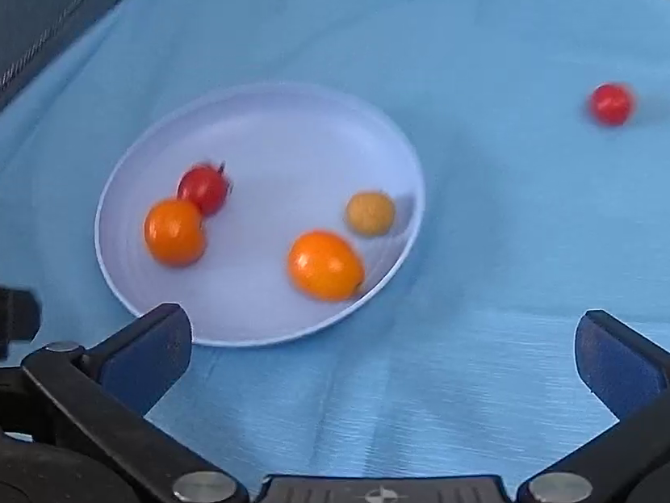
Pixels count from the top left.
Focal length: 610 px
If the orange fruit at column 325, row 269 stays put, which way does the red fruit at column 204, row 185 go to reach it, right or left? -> right
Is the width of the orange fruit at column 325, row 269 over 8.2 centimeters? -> Nope
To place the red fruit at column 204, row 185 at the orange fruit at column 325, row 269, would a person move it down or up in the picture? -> down
